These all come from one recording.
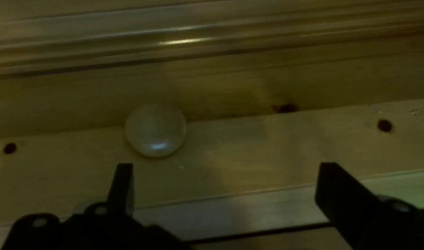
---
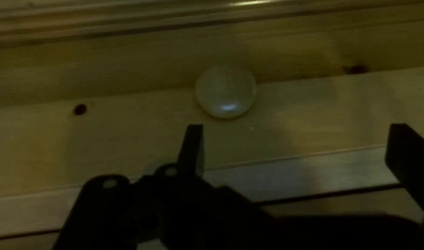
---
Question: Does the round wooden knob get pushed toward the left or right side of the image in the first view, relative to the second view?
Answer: left

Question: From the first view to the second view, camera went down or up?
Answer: down

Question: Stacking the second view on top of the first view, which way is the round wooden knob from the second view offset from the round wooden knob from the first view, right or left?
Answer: right

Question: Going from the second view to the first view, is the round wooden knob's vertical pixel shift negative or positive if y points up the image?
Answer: negative

